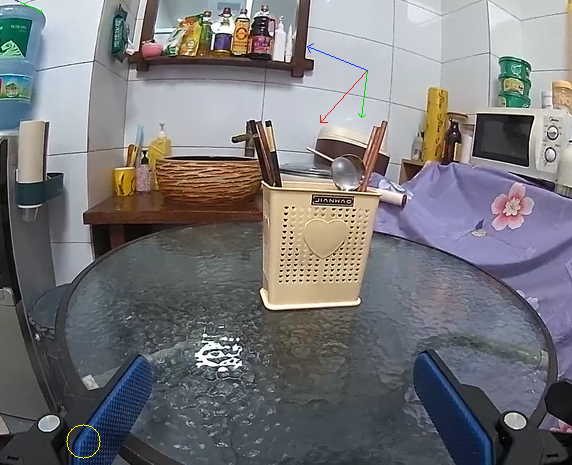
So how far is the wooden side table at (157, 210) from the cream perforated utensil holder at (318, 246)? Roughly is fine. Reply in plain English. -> Just about 69 cm.
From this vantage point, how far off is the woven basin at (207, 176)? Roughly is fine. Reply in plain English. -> 95 cm.
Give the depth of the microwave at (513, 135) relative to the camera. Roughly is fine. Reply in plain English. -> Somewhere near 92 cm.
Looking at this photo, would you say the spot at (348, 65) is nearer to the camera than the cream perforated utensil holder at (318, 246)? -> No
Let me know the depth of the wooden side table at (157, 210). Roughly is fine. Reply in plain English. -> Its depth is about 93 cm.
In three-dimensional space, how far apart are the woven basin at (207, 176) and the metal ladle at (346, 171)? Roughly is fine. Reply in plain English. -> Around 62 cm.
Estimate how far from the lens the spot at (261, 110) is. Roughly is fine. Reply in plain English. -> Its depth is about 134 cm.
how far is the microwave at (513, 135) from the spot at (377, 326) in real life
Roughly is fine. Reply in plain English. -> They're about 99 cm apart.
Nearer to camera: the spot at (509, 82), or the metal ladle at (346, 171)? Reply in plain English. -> The metal ladle at (346, 171) is in front.
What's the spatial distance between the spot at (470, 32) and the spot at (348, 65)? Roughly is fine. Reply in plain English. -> Looks like 65 cm.
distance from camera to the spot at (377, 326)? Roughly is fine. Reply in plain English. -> 39 cm from the camera.
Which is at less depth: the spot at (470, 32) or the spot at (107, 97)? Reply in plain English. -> the spot at (107, 97)
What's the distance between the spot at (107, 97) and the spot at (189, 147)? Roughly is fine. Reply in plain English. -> Just about 43 cm.
